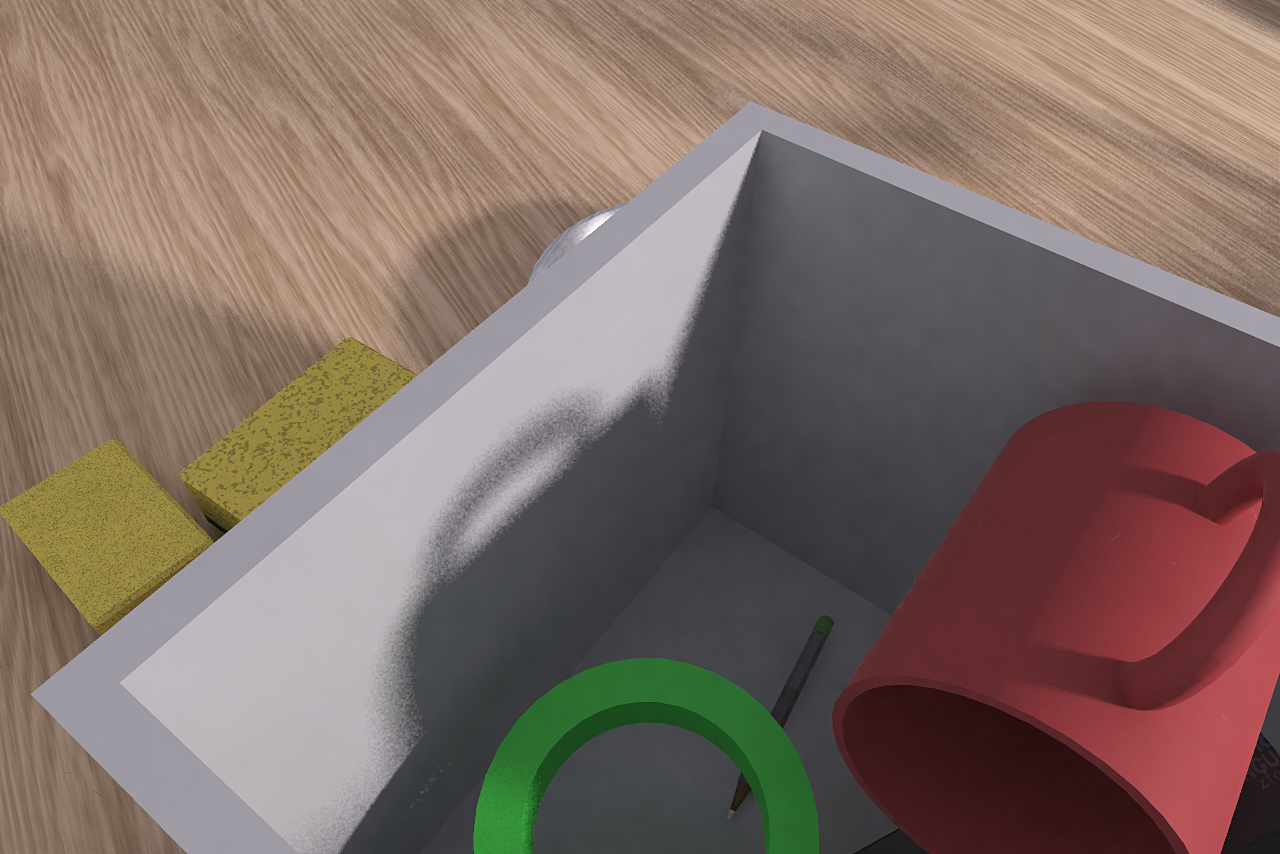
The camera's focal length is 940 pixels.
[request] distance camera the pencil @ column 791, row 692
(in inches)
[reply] 16.0 inches
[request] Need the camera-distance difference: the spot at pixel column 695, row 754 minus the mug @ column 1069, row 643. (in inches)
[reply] 7.6 inches
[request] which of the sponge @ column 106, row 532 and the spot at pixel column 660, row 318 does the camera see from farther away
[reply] The sponge @ column 106, row 532
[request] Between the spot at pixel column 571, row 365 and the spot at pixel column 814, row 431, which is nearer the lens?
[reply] The spot at pixel column 571, row 365
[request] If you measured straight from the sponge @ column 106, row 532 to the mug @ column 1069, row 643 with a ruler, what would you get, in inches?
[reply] 15.7 inches
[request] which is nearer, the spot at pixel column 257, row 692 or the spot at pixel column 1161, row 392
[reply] The spot at pixel column 257, row 692
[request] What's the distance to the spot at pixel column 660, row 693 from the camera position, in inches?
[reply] 12.2 inches
